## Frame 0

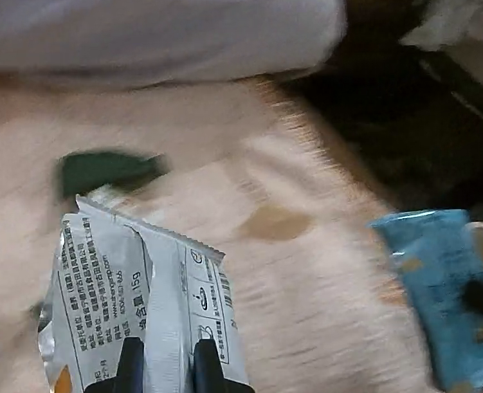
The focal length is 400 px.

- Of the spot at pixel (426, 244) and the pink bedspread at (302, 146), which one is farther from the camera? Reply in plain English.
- As for the pink bedspread at (302, 146) and the spot at pixel (426, 244), the farther away is the pink bedspread at (302, 146).
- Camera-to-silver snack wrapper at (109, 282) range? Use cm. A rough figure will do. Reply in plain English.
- From the look of it, the silver snack wrapper at (109, 282) is 13 centimetres from the camera.
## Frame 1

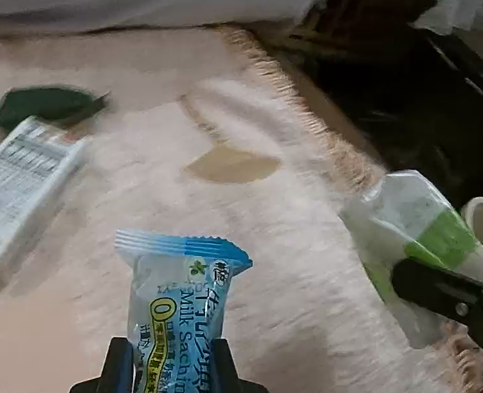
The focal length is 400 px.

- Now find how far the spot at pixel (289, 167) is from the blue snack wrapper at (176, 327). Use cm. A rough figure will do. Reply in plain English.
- The estimated distance from the spot at pixel (289, 167) to the blue snack wrapper at (176, 327) is 21 centimetres.
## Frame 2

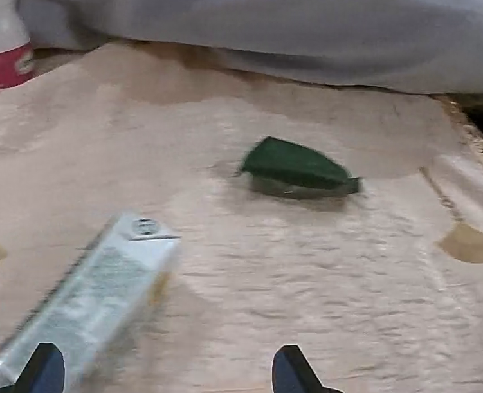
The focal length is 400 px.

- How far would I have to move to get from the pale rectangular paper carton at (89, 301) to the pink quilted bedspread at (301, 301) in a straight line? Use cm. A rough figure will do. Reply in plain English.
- A string stretched from the pale rectangular paper carton at (89, 301) to the pink quilted bedspread at (301, 301) would measure 13 centimetres.
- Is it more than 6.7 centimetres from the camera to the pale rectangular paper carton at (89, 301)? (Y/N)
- Y.
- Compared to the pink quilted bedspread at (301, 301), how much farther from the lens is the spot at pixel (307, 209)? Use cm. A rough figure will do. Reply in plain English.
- The spot at pixel (307, 209) is farther from the camera than the pink quilted bedspread at (301, 301) by 5 centimetres.
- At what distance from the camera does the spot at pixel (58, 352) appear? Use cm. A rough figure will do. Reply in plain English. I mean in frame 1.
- The distance from the camera to the spot at pixel (58, 352) comes out to 17 centimetres.
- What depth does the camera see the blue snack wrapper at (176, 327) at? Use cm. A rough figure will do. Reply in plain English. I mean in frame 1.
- The blue snack wrapper at (176, 327) appears at a camera distance of 12 centimetres.
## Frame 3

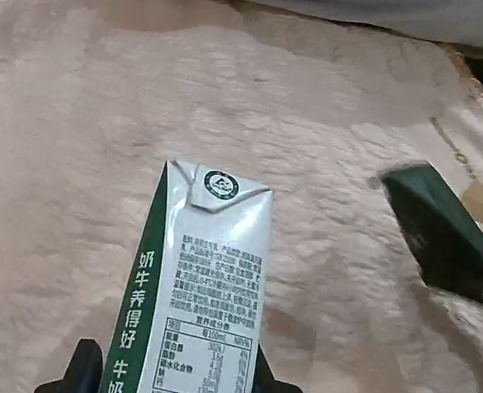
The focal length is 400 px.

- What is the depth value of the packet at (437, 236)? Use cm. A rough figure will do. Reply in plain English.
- Along the camera's viewing axis, the packet at (437, 236) is 16 centimetres out.
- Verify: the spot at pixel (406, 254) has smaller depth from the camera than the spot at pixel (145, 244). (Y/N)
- N.
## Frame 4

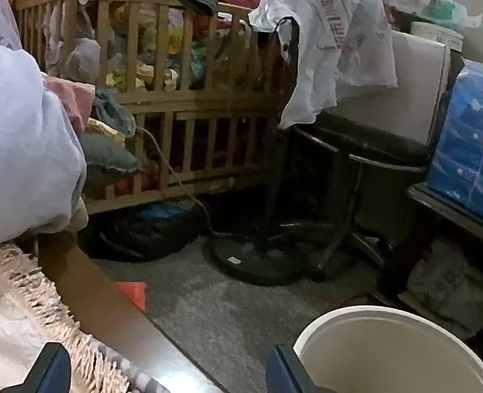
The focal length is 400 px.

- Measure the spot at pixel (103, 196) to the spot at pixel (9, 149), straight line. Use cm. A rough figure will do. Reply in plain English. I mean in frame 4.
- The spot at pixel (103, 196) and the spot at pixel (9, 149) sit about 76 centimetres from each other.
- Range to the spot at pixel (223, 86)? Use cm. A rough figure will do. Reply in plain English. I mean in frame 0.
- The spot at pixel (223, 86) appears at a camera distance of 41 centimetres.
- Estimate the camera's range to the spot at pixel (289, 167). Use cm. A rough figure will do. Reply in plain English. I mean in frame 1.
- The spot at pixel (289, 167) sits 31 centimetres from the camera.
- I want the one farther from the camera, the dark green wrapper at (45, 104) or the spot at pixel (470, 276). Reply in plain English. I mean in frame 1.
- When the dark green wrapper at (45, 104) and the spot at pixel (470, 276) are compared by camera distance, the farther is the dark green wrapper at (45, 104).
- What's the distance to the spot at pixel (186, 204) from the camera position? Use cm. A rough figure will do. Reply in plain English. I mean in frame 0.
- The distance from the camera to the spot at pixel (186, 204) is 32 centimetres.
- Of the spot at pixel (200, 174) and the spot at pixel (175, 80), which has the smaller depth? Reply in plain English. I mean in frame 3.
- Of the spot at pixel (175, 80) and the spot at pixel (200, 174), the one nearer the lens is the spot at pixel (200, 174).
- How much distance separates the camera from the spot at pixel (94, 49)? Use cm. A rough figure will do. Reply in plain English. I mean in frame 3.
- The camera sees the spot at pixel (94, 49) at a depth of 25 centimetres.
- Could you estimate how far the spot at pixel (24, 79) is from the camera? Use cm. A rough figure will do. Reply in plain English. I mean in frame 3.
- The camera sees the spot at pixel (24, 79) at a depth of 22 centimetres.
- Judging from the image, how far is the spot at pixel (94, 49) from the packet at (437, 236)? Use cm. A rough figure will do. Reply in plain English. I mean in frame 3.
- In the real scene, the spot at pixel (94, 49) and the packet at (437, 236) are separated by 24 centimetres, point to point.
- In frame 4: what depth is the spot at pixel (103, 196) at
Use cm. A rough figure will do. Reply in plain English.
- The range from the camera to the spot at pixel (103, 196) is 108 centimetres.
